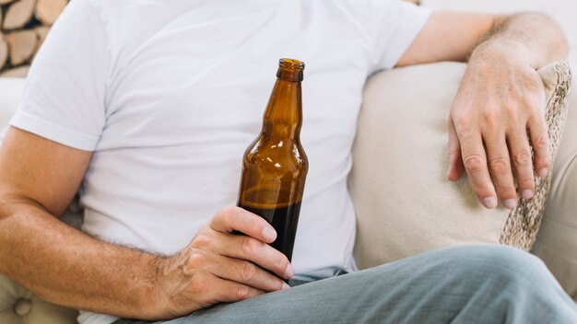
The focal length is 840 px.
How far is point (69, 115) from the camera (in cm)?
88.4
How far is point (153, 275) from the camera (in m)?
0.843
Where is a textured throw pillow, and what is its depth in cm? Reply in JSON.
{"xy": [421, 168], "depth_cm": 91.4}
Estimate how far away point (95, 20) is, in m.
0.900
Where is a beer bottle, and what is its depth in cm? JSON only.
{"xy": [278, 160], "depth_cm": 80.3}
